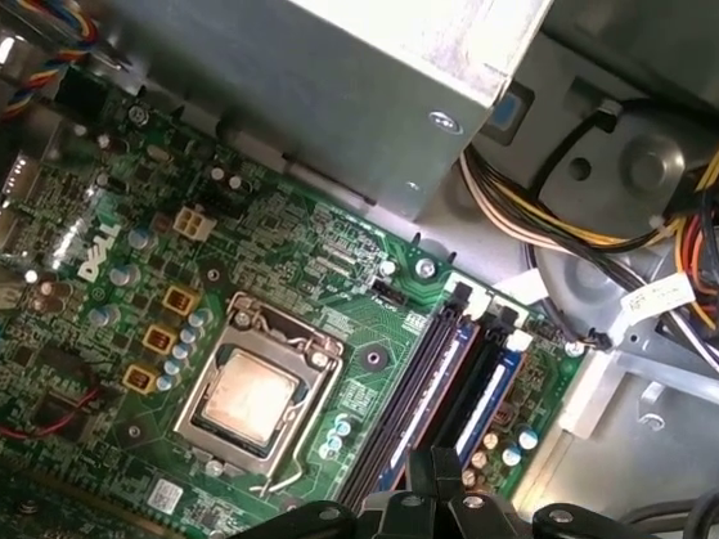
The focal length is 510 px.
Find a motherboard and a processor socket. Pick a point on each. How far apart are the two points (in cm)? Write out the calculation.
Motherboard: pixel (214, 351), depth ≈ 20.8 cm
Processor socket: pixel (265, 382), depth ≈ 20.9 cm
Offset across the image ≈ 2.4 cm
Depth offset = 20.9 − 20.8 = 0.1 cm
Distance = √(offset across the image² + depth offset²) = √(2.4² + 0.1²) = 2.4 cm
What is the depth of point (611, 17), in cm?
18.7
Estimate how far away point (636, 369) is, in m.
0.201
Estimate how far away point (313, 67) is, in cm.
9.1
